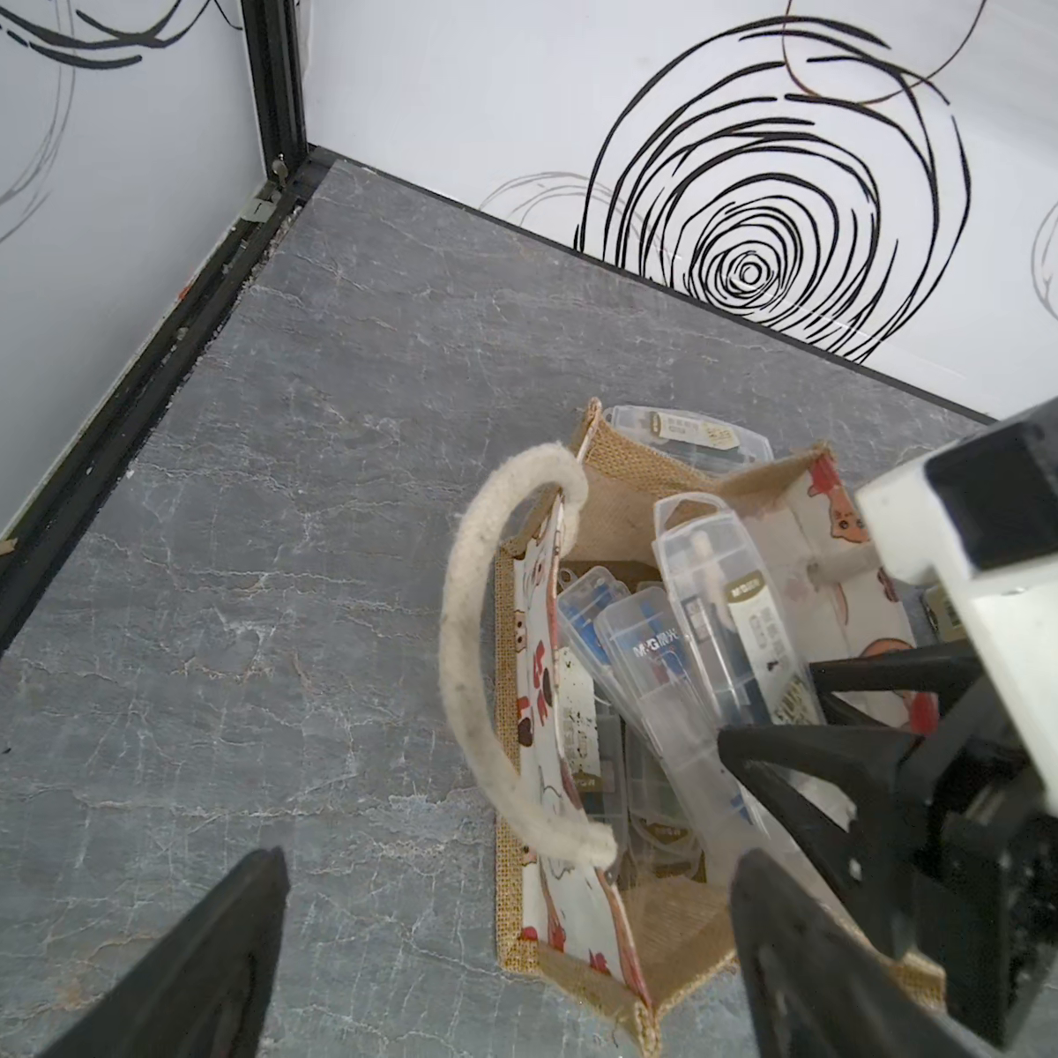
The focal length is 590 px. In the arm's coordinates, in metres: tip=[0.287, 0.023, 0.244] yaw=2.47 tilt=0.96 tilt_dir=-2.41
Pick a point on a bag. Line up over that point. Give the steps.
Bag: at (612, 964)
Where the gripper would land: (405, 864)
Error right in the picture ≈ 0.060 m
Error up in the picture ≈ -0.027 m
Picture right, in the arm's axes = (cos(yaw), sin(yaw)) = (cos(2.47), sin(2.47)) = (-0.783, 0.622)
Picture up, in the arm's axes = (-sin(yaw), cos(yaw)) = (-0.622, -0.783)
Move = error right × picture right + error up × picture up = 0.060 × (-0.783, 0.622) + (-0.027) × (-0.622, -0.783) = (-0.030, 0.058) m
New position = tip + move = (0.287, 0.023) + (-0.030, 0.058) = (0.257, 0.081) m
Length of the move = √((-0.030)² + 0.058²) = 0.065 m
Already lined up (within 0.02 m)? 0.065 ≥ 0.02, so no
